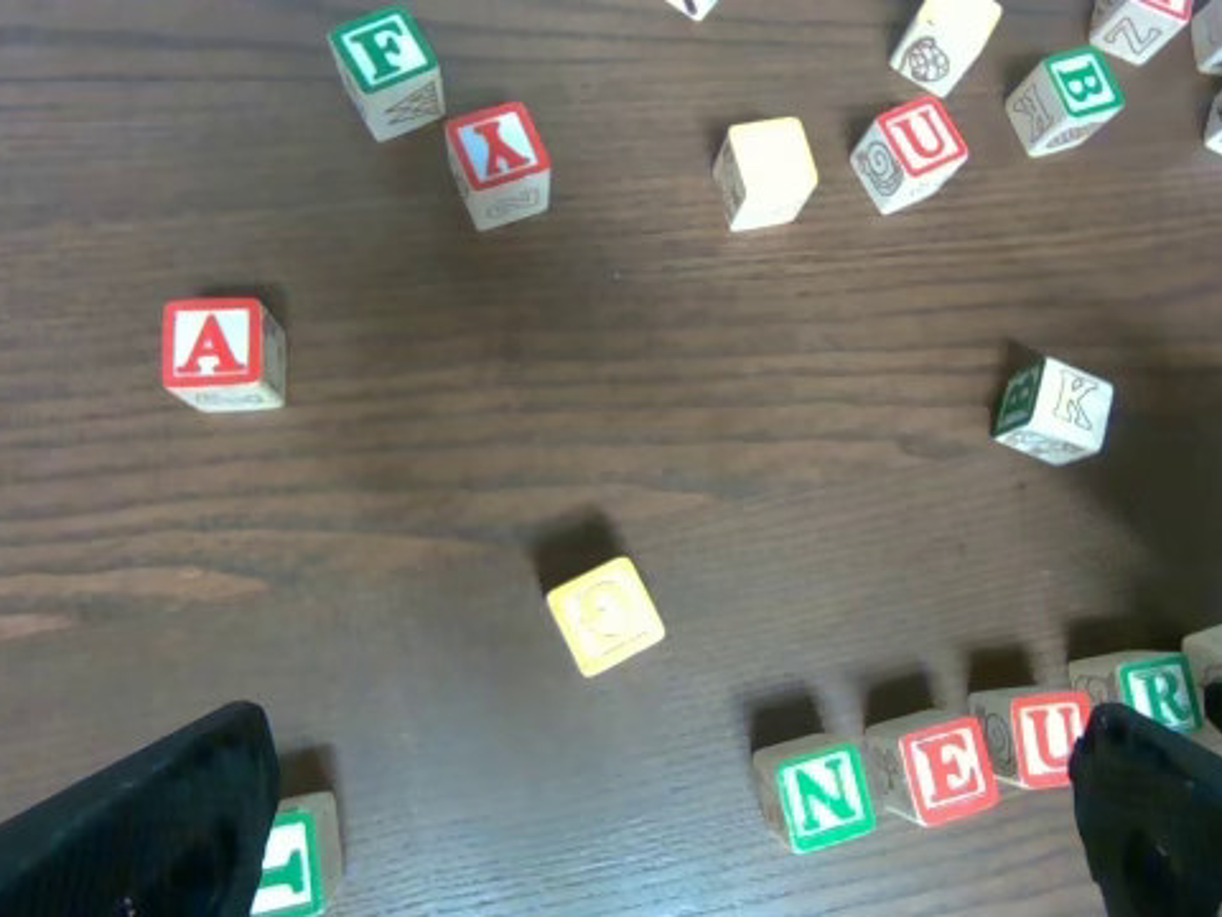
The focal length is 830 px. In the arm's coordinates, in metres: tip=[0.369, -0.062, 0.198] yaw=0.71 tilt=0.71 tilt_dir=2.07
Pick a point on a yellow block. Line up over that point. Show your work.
Yellow block: at (602, 615)
Where the gripper would land: (559, 690)
Offset right in the image: about 0.012 m
Offset up in the image: about 0.024 m
Image right, in the arm's axes = (cos(yaw), sin(yaw)) = (cos(0.71), sin(0.71)) = (0.758, 0.652)
Image up, in the arm's axes = (-sin(yaw), cos(yaw)) = (-0.652, 0.758)
Move = offset right * image right + offset up * image up = 0.012 * (0.758, 0.652) + 0.024 * (-0.652, 0.758) = (-0.007, 0.026) m
Target = tip + move = (0.369, -0.062) + (-0.007, 0.026) = (0.362, -0.036) m
Length of the move = sqrt((-0.007)^2 + 0.026^2) = 0.027 m
Lined up before the move (within 0.02 m)? 0.027 >= 0.02, so no
